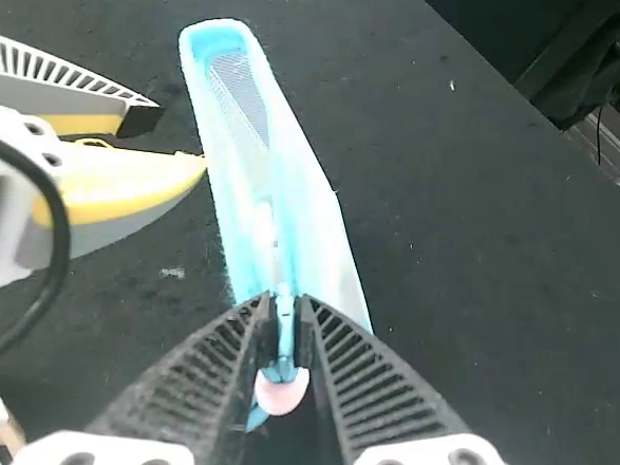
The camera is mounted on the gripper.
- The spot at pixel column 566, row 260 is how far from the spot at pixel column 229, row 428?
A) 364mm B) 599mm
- A
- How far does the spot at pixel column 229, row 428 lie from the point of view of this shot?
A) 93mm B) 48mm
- A
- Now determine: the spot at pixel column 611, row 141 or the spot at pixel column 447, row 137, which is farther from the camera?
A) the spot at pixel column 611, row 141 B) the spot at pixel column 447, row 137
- A
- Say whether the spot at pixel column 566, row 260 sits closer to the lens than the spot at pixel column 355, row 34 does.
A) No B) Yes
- B
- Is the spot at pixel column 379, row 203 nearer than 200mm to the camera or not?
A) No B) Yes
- A
